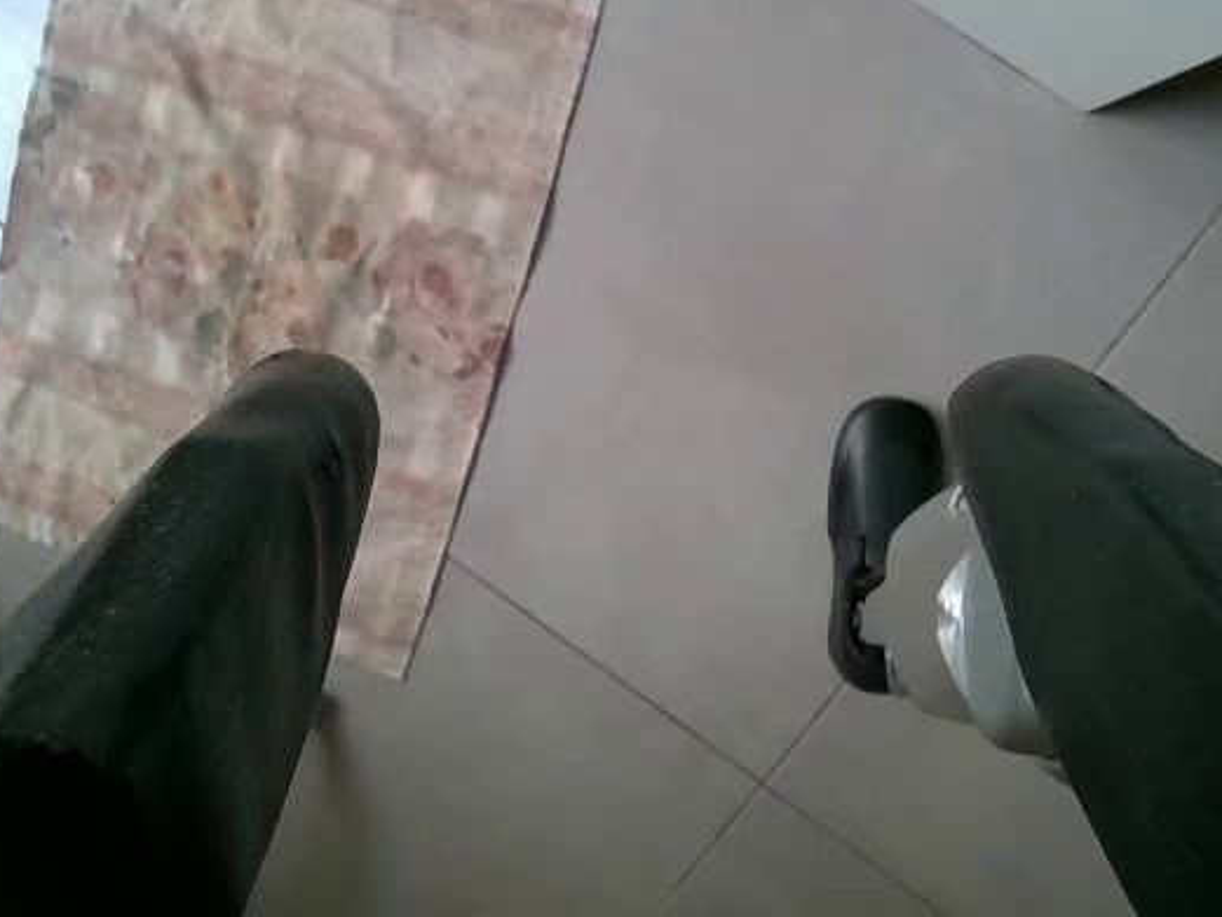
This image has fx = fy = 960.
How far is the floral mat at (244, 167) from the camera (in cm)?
69.9
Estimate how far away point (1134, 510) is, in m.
0.070
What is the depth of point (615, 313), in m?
0.646
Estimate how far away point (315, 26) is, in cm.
64.7
